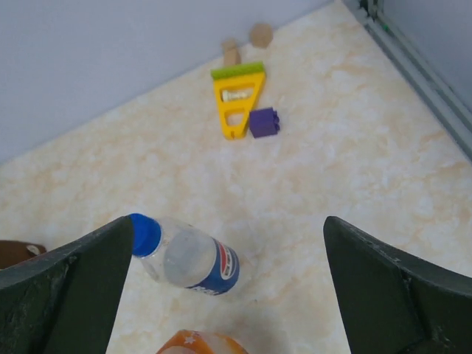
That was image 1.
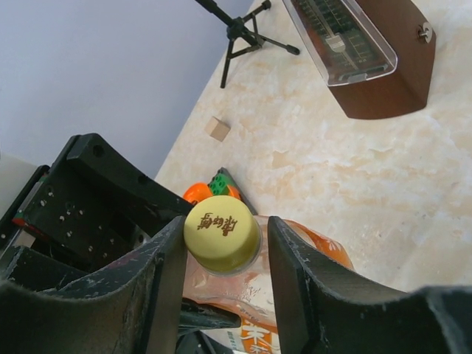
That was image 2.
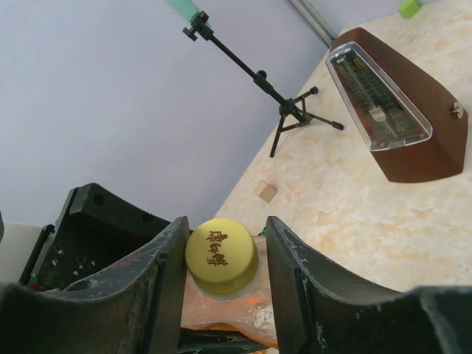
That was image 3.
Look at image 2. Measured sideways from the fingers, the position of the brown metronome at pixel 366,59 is five inches to the right.
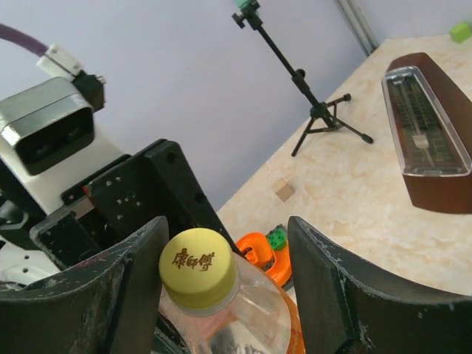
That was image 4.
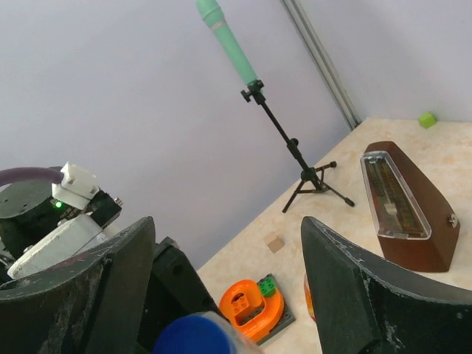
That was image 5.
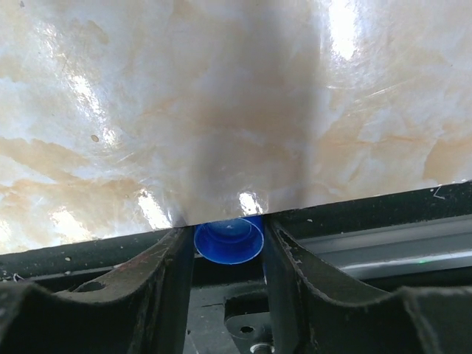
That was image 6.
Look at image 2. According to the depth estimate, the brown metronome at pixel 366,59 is twelve inches from the camera.
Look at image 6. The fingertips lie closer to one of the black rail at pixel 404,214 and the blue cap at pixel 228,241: the blue cap.
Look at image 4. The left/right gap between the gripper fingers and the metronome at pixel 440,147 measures nine inches to the right.
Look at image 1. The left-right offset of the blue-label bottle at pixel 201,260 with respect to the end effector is one inch to the left.
